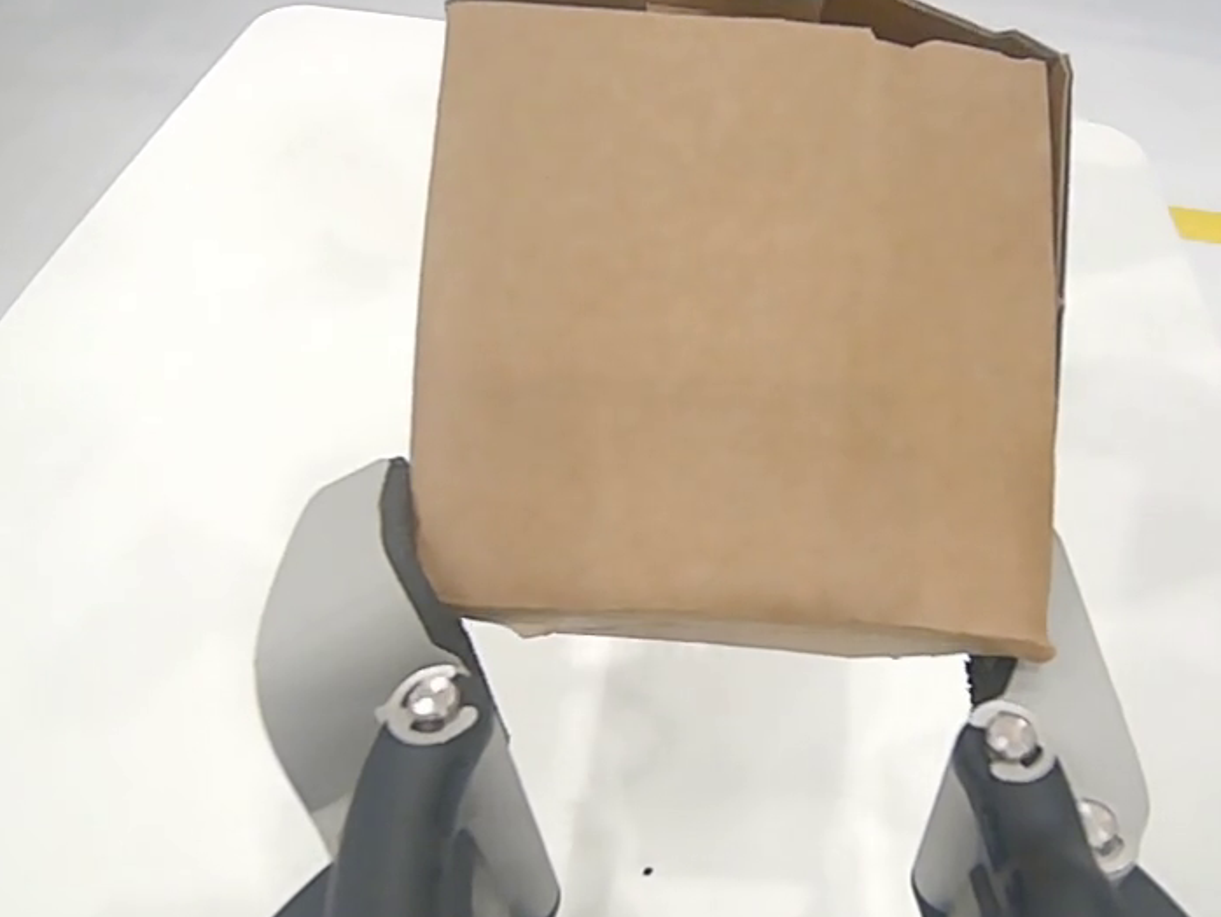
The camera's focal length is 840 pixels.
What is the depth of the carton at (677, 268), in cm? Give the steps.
True span ~ 8.1 cm
Endpoints: (422, 257), (1060, 286)
Span in pixels = sqrt((1060 - 422)**2 + (286 - 257)**2) = 639 px
Distance from the camera = focal length * true span / span in pixels = 840 * 8.1 / 639 = 10.6 cm
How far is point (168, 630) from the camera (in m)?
0.29
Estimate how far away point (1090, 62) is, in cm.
186.0
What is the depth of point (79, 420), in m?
0.34
